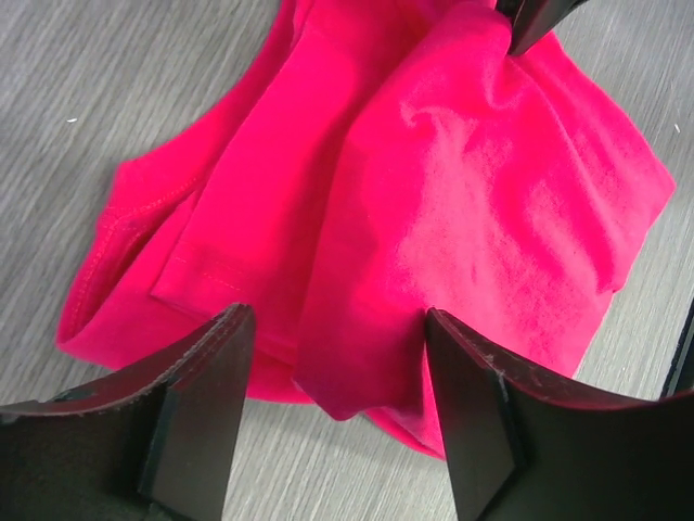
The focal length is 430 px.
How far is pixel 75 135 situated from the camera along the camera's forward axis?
164 mm

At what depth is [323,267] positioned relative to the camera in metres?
0.160

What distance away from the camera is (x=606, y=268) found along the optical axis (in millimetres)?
224

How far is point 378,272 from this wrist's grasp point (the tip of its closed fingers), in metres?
0.020

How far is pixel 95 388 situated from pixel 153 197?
0.376 feet

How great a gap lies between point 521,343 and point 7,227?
22.9 centimetres

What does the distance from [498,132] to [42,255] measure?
19.5cm

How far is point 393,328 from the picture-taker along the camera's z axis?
0.148m

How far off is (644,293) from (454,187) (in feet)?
0.812

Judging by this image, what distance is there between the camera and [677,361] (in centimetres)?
35.6

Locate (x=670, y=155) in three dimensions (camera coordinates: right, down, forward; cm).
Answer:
(25.5, -8.5, 33.3)

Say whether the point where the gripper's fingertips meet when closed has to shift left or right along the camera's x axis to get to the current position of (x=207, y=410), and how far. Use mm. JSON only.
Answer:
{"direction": "left", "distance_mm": 29}

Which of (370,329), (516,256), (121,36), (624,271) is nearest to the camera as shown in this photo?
(370,329)

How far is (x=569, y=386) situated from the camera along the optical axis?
0.257 ft

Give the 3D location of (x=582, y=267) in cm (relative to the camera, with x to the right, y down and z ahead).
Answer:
(12.1, 0.2, 21.8)

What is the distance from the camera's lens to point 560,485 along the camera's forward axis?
61mm

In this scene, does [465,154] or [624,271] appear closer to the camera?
[465,154]

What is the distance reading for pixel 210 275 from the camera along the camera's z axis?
0.577 ft

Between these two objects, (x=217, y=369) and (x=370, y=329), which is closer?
(x=217, y=369)

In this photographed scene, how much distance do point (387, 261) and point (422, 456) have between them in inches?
5.89

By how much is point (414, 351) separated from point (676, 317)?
1.047 ft

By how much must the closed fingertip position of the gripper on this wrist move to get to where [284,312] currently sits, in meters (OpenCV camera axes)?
(-0.025, 0.004, 0.039)

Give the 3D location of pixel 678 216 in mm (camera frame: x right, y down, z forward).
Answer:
(269, -38, 343)

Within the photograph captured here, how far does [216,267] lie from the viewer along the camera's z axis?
6.95 inches

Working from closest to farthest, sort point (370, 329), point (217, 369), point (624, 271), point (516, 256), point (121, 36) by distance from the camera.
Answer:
point (217, 369) < point (370, 329) < point (121, 36) < point (516, 256) < point (624, 271)

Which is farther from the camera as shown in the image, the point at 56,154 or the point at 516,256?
the point at 516,256

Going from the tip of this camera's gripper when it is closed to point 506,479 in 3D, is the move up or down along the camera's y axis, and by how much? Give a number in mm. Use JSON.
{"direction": "down", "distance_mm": 20}
